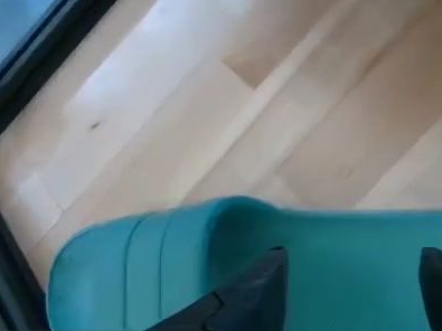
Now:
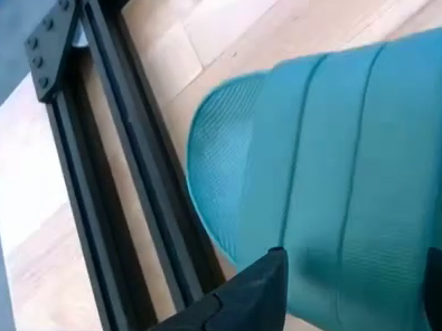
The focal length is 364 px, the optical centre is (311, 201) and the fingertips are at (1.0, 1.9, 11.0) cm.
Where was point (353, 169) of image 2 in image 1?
[159, 300]
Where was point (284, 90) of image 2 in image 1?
[114, 249]
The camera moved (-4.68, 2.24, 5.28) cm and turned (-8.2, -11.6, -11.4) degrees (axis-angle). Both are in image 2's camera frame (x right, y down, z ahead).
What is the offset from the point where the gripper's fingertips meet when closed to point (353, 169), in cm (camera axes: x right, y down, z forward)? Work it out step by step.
Same point in image 1: (159, 300)
Lens distortion: small
With the camera's turn undone = (159, 300) rotated by (8.2, 11.6, 11.4) degrees = (232, 220)
Shift in x = 232 - 353 = -121 px
Pixels from centre = 232 - 311 = -79 px
Depth = (focal length * move right - pixels from centre * move ahead) / shift = (364 * (-4.68) - (-79) * 5.28) / (-121) = (-1703.52 - (-417.12)) / (-121) = -1286.4 / (-121) = 10.6 cm
Right of the camera = (x - centre x) * depth / focal length = (353 - 311) * 10.6 / 364 = 1.2 cm
Down from the camera = (y - centre y) * depth / focal length = (169 - 201) * 10.6 / 364 = -0.9 cm
Offset = (right, down, depth) - fingertips = (1.2, -0.9, 10.6) - (1.0, 1.9, 11.0) = (0.2, -2.8, -0.4) cm
If I closed now, would that point be between the fingertips? no
